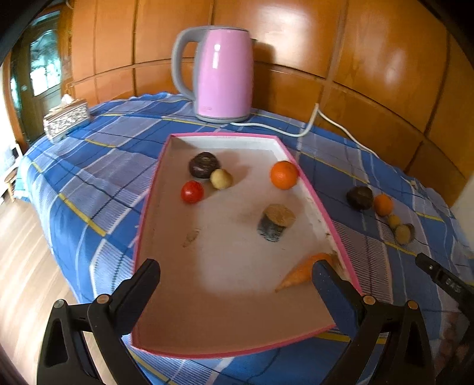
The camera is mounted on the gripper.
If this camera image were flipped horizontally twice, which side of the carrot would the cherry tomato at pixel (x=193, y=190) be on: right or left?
left
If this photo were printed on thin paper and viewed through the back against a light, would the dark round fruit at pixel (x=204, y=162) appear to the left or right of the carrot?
right
